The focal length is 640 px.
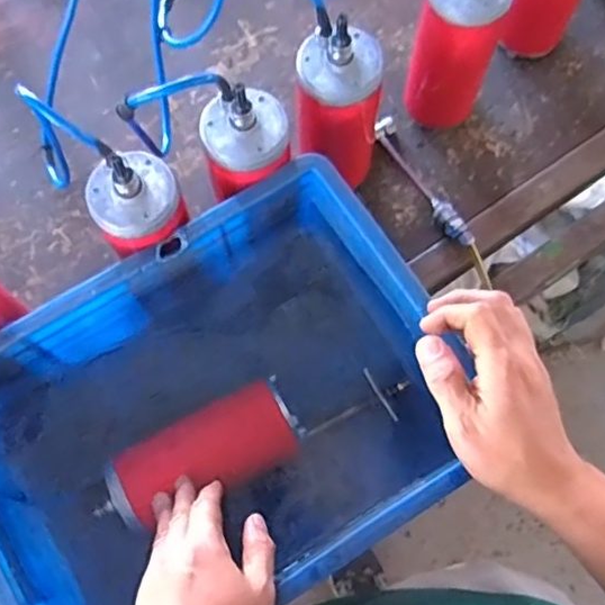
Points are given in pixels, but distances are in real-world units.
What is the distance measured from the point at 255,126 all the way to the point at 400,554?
3.430 ft

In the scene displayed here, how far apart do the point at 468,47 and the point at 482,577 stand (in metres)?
0.491

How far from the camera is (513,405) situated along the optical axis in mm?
418

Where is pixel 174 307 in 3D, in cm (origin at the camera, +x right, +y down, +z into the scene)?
(-11.7, 0.6, 57.9)

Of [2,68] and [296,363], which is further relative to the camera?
[2,68]

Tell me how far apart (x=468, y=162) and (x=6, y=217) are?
50.9 centimetres

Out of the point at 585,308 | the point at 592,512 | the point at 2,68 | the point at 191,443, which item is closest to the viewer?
the point at 592,512

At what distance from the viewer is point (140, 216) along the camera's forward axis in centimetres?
51.3

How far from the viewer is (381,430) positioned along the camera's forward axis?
22.37 inches

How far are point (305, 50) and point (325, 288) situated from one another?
209mm

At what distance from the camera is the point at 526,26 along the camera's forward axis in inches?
28.43

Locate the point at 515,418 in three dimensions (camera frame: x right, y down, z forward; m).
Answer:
(0.138, 0.077, 0.416)

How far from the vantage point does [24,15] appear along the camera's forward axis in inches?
30.81

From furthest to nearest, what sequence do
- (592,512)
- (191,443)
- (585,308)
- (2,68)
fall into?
(585,308) > (2,68) > (191,443) > (592,512)

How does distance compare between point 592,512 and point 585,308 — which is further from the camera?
point 585,308

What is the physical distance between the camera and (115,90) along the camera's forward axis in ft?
2.481

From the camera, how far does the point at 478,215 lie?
70.4 centimetres

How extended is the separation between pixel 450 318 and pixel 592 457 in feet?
3.510

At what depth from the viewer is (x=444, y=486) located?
0.463 m

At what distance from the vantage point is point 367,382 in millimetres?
582

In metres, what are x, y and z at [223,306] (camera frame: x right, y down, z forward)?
(-0.074, 0.005, 0.588)

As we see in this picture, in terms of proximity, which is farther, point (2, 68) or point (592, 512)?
point (2, 68)

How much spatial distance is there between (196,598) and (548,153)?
0.576 metres
